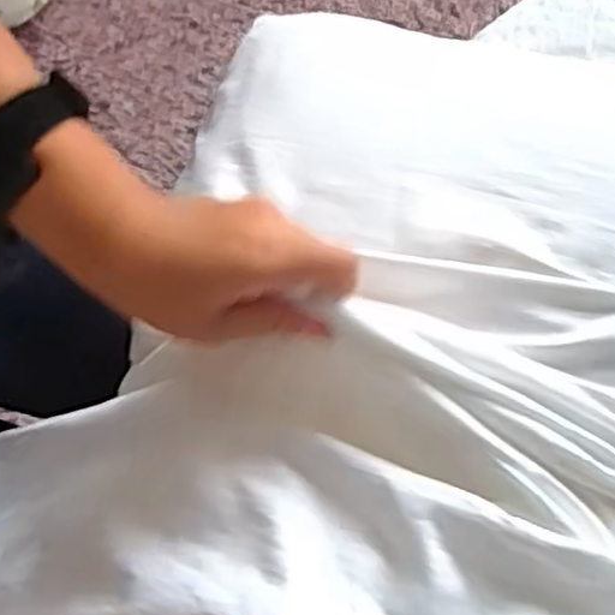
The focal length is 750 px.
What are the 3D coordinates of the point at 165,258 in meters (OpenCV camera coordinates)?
(-0.057, -0.022, 0.325)

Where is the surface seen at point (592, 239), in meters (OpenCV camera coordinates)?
(0.154, -0.036, 0.383)

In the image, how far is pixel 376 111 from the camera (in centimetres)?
47.3

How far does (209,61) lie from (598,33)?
0.81 meters

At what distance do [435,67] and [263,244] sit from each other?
0.25 meters

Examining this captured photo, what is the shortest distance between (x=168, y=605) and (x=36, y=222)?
16.4 centimetres

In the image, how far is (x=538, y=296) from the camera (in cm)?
36.8

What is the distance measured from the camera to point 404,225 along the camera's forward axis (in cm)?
40.7

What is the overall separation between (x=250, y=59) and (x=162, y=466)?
0.32 metres

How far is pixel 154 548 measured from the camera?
0.35m

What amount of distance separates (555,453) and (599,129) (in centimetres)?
19.8

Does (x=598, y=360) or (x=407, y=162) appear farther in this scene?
(x=407, y=162)

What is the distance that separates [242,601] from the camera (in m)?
0.32

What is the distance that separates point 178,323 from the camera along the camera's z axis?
33.9 cm

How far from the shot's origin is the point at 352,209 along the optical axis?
0.42 meters

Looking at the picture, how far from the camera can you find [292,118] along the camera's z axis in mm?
480

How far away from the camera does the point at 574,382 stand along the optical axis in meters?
0.36

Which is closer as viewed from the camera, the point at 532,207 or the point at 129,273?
the point at 129,273

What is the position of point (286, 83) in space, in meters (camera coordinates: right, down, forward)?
(-0.014, -0.157, 0.513)

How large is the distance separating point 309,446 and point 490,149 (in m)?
0.20
